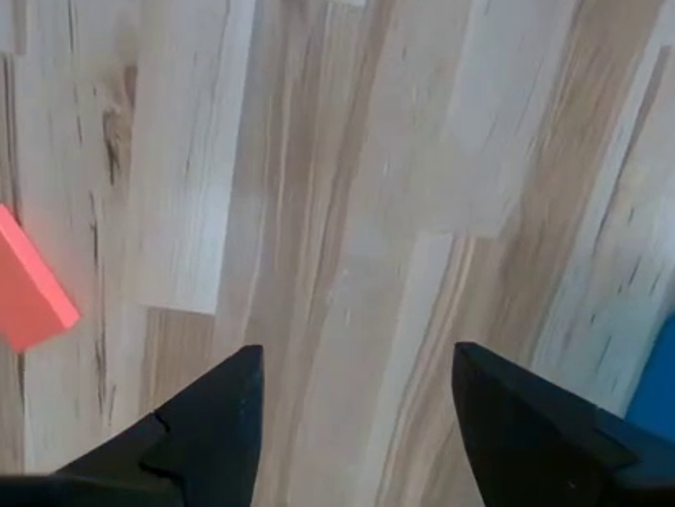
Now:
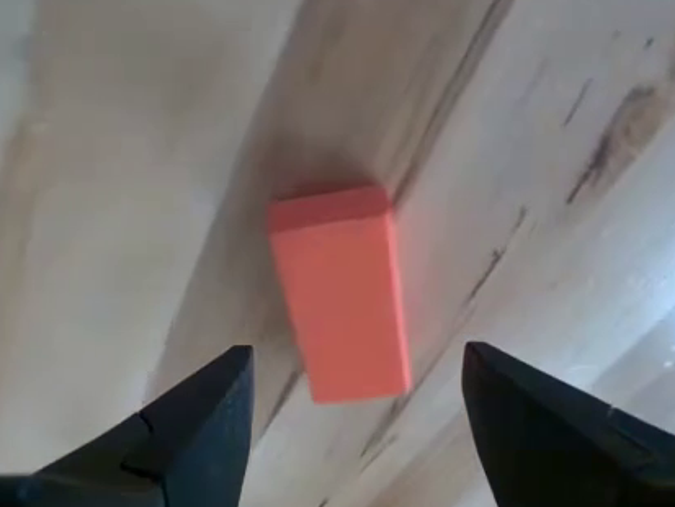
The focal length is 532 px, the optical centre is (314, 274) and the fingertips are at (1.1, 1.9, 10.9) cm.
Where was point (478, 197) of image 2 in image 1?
[60, 194]
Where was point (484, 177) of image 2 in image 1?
[57, 182]
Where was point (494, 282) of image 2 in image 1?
[103, 245]
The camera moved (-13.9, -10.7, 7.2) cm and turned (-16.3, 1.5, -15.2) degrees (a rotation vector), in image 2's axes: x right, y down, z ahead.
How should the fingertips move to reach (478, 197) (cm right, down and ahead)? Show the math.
In image 1: (60, 194)
Lens distortion: small
Without the rotation = (60, 194) rotated by (16.3, -1.5, 15.2) degrees = (69, -50)
Parallax in x = 69 − 478 = -409 px
Pixels from centre = 69 − 314 = -245 px
Depth = (focal length × move right − pixels from centre × move ahead) / parallax = (532 × (-13.9) − (-245) × 7.2) / (-409) = (-7394.8 − (-1764)) / (-409) = -5630.8 / (-409) = 13.8 cm
Right of the camera = (x − centre x) × depth / focal length = (478 − 314) × 13.8 / 532 = 4.3 cm
Down from the camera = (y − centre y) × depth / focal length = (197 − 274) × 13.8 / 532 = -2.0 cm
Offset = (right, down, depth) − fingertips = (4.3, -2.0, 13.8) − (1.1, 1.9, 10.9) = (3.2, -3.9, 2.9) cm
Would the fingertips close on that exact spot? no
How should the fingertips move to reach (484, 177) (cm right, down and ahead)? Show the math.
In image 1: (57, 182)
Lens distortion: small
Without the rotation = (57, 182) rotated by (16.3, -1.5, 15.2) degrees = (67, -66)
Parallax in x = 67 − 484 = -417 px
Pixels from centre = 67 − 314 = -247 px
Depth = (focal length × move right − pixels from centre × move ahead) / parallax = (532 × (-13.9) − (-247) × 7.2) / (-417) = (-7394.8 − (-1778.4)) / (-417) = -5616.4 / (-417) = 13.5 cm
Right of the camera = (x − centre x) × depth / focal length = (484 − 314) × 13.5 / 532 = 4.3 cm
Down from the camera = (y − centre y) × depth / focal length = (177 − 274) × 13.5 / 532 = -2.5 cm
Offset = (right, down, depth) − fingertips = (4.3, -2.5, 13.5) − (1.1, 1.9, 10.9) = (3.2, -4.4, 2.6) cm
Would the fingertips close on that exact spot? no
